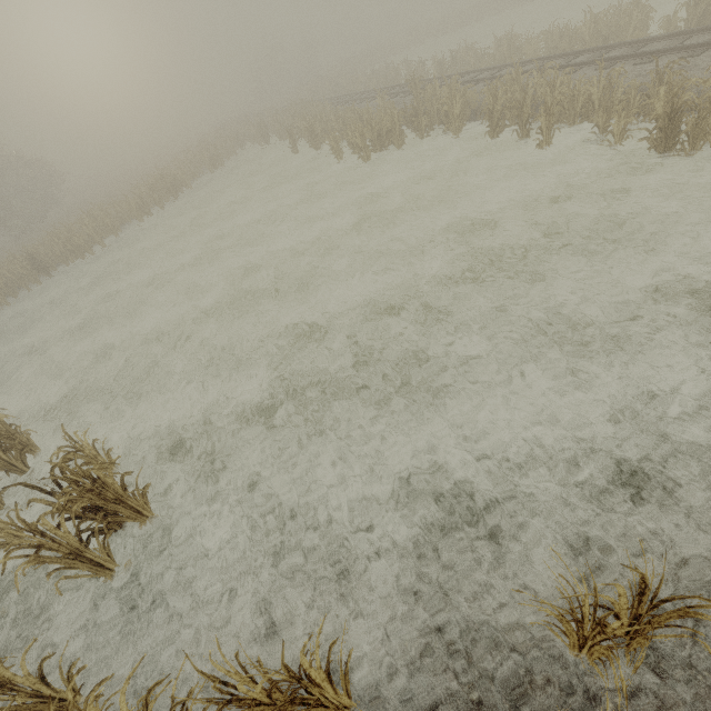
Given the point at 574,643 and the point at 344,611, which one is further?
the point at 344,611

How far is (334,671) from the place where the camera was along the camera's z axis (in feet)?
12.3

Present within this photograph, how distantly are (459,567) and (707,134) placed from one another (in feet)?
35.6

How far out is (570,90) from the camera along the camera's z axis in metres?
10.8

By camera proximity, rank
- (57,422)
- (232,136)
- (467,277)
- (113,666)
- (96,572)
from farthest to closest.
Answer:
(232,136)
(57,422)
(467,277)
(96,572)
(113,666)

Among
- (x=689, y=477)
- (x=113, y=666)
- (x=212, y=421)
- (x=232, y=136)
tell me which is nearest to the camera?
(x=689, y=477)

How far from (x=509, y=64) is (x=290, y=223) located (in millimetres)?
12661

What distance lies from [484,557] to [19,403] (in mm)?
13454

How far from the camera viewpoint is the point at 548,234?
821 centimetres

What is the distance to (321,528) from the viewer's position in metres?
4.94

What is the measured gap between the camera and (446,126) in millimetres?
14133

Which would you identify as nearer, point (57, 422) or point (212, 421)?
point (212, 421)

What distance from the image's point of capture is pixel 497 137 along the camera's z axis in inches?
498

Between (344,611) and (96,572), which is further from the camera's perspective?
(96,572)

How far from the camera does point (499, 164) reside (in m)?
11.9

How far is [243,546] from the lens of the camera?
5.13 metres

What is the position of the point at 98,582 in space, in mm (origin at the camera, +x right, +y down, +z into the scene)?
(-3970, 3507, 5488)

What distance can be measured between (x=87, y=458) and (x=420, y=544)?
20.4 ft

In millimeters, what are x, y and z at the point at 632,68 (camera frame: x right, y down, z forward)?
(8656, -8968, 11102)

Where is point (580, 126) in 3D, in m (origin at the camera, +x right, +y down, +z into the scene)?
(7.07, -7.21, 11.18)

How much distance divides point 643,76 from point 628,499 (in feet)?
43.6

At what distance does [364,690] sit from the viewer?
11.7ft

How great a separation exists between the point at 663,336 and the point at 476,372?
9.00 feet
